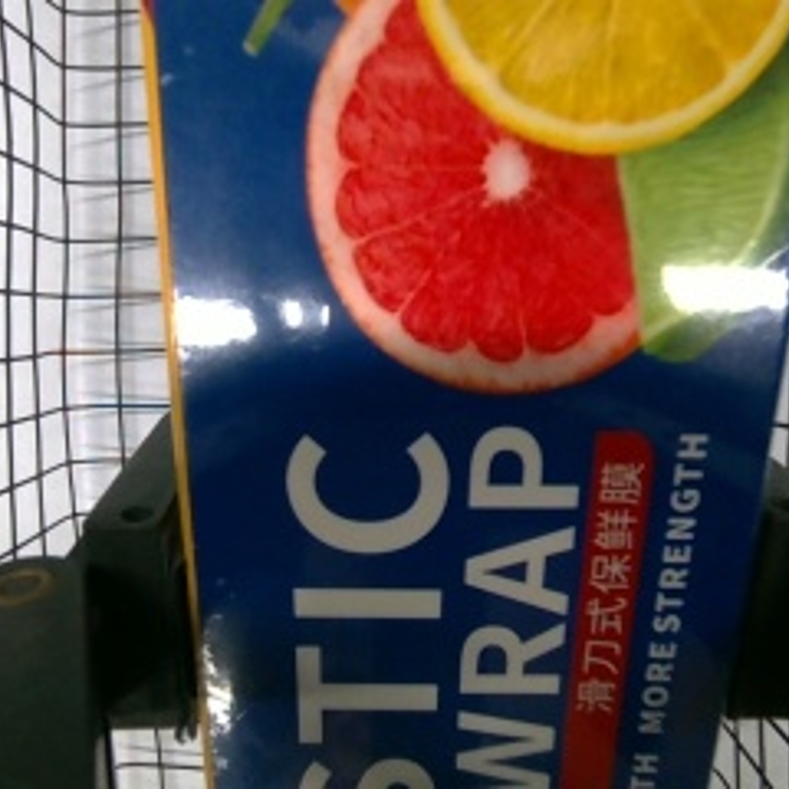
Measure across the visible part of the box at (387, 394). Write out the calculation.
Real size ≈ 4.6 cm
Edge pixels: (175, 394), (774, 394)
Apparent size = 774 − 175 = 599 px
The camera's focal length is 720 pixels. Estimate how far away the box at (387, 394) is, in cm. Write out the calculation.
Distance from the camera = focal length × real size ÷ apparent size = 720 × 4.6 ÷ 599 = 5.5 cm
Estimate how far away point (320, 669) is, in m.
0.06
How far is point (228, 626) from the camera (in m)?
0.06
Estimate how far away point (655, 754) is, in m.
0.06
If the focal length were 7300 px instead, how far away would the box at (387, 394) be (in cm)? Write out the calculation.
Distance from the camera = focal length × real size ÷ apparent size = 7300 × 4.6 ÷ 599 = 56.1 cm
